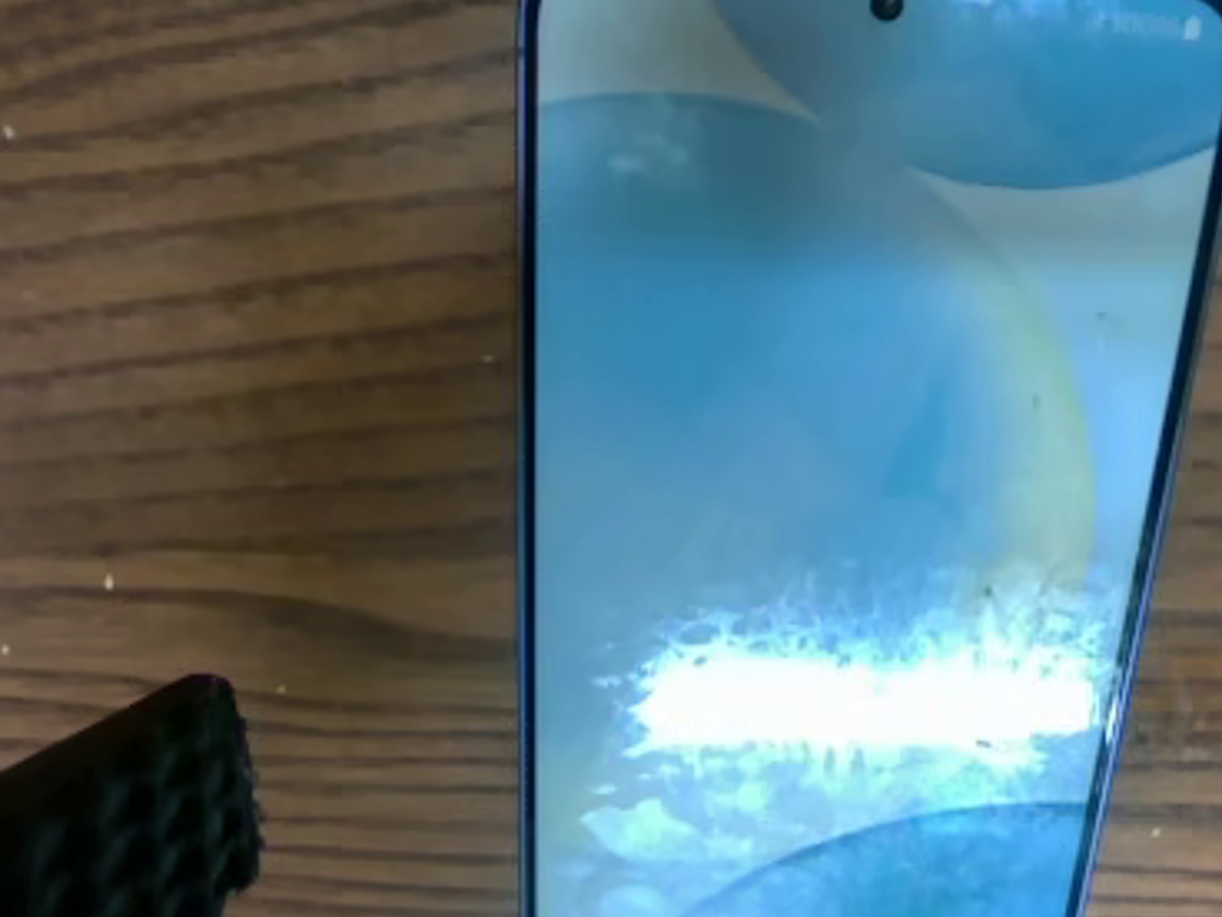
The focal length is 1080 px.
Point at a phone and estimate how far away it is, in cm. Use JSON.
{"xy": [874, 174], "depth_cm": 11.5}
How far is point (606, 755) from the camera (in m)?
0.139
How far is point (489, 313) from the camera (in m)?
0.129
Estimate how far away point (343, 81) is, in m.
0.121
